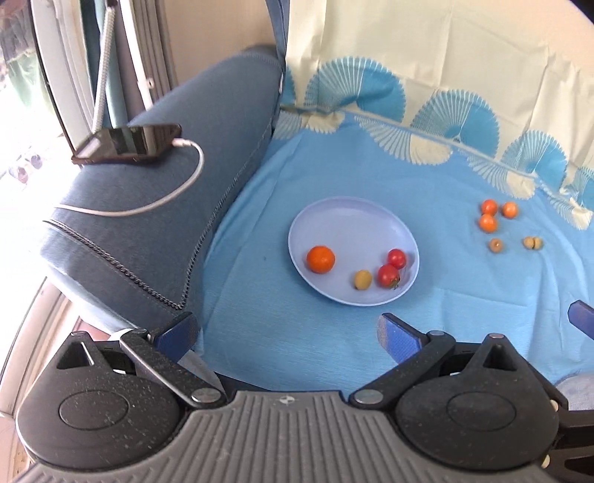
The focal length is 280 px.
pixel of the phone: (128, 143)
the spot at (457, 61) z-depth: 0.46 metres
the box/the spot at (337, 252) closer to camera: Not in the image
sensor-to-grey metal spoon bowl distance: Not found
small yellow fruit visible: True
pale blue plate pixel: (334, 219)
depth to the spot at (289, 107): 0.62 metres
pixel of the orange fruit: (320, 259)
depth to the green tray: No green tray in this image
